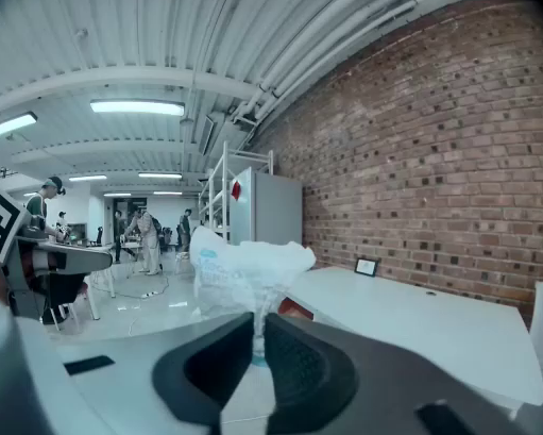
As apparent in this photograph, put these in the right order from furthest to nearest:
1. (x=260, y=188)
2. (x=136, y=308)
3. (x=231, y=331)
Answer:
(x=136, y=308)
(x=260, y=188)
(x=231, y=331)

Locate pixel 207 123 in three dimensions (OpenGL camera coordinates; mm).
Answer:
(-970, 1477, -2223)

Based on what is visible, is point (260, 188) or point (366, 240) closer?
point (366, 240)

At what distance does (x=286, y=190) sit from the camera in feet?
4.62

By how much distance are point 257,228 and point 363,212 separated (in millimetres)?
793

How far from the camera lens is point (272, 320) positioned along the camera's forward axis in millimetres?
90

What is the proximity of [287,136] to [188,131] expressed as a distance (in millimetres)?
2104

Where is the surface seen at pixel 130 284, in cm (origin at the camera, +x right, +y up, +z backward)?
(-255.2, -115.2, -211.3)

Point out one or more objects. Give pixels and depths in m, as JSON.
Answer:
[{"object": "wrapper", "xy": [244, 264], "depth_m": 0.108}]

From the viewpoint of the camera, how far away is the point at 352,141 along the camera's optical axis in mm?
1122

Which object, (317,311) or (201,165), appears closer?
(317,311)

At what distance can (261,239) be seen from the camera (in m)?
1.26

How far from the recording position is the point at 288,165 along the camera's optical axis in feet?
5.97

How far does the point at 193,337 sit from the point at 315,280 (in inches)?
38.96

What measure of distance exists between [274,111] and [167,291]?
3162 mm

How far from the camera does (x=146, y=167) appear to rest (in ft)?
12.54

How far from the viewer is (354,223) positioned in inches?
43.50

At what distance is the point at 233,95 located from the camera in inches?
69.15
